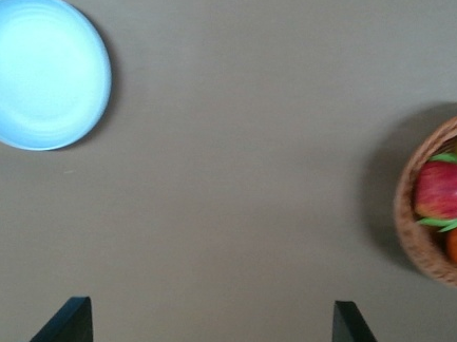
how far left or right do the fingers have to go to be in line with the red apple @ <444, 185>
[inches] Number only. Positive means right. 9.8
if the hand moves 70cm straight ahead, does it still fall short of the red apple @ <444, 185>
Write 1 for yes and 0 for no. 0
